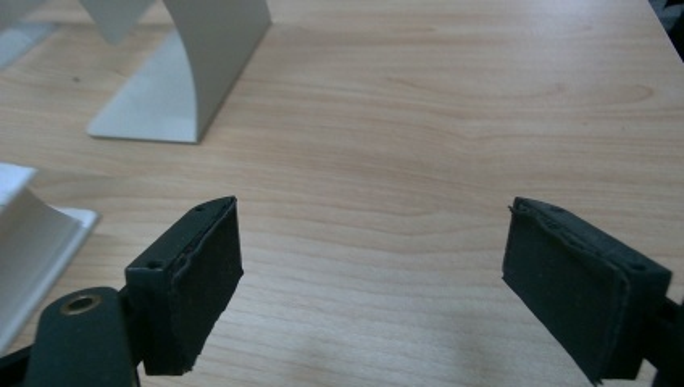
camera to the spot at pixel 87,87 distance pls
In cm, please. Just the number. 25.3
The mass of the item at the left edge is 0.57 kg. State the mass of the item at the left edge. The item at the left edge has a mass of 0.57 kg.
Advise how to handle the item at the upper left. Grip it gently by its thin upright part and lift it steadily so that it doesn't tip or scrape the surface.
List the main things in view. Wood-grain tabletop, pale curved stand-like objects, black gripper fingers
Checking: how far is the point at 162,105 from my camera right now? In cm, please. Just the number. 22.4
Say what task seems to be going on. The gripper is open over a bare patch of the surface with nothing in its grasp, so it may be getting ready to pick something up, but the exact task isn't clear.
